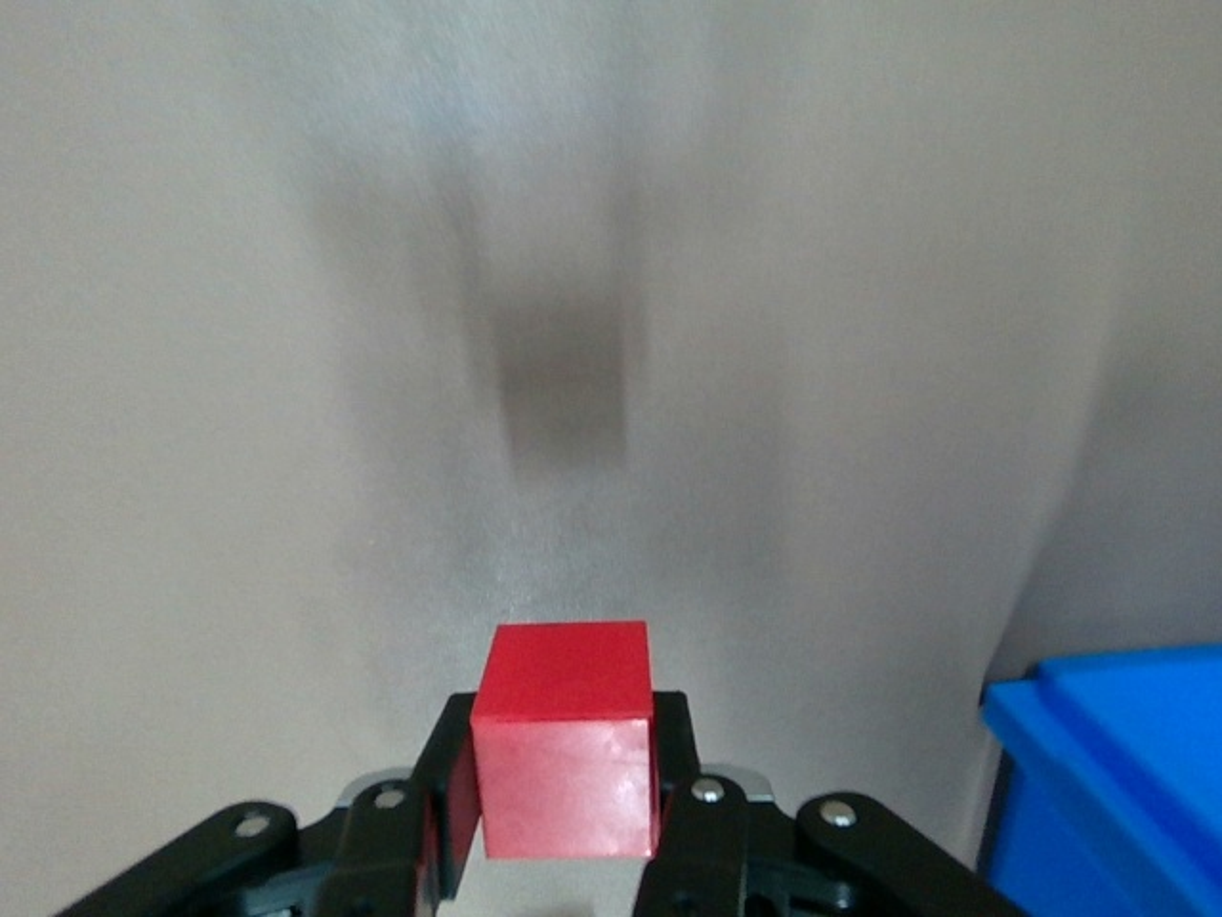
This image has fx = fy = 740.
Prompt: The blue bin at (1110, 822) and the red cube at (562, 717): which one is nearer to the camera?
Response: The red cube.

